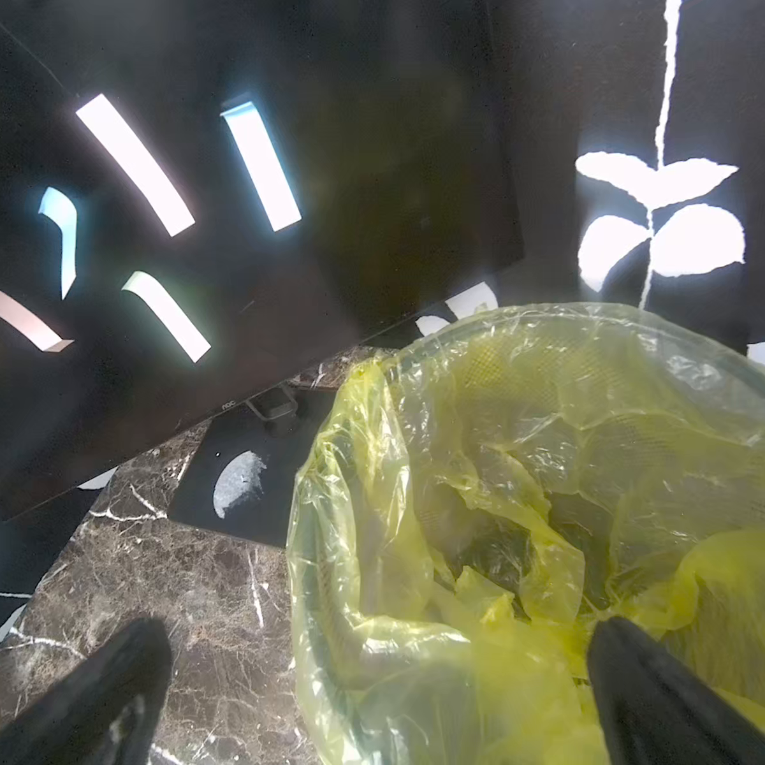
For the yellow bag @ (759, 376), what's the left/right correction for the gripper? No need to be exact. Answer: 173 mm right
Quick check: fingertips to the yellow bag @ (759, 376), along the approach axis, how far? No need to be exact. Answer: approx. 115 mm
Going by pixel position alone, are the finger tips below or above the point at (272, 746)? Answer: above
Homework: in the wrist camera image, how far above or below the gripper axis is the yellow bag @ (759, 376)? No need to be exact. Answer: 8 mm up
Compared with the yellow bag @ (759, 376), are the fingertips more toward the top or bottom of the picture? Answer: bottom
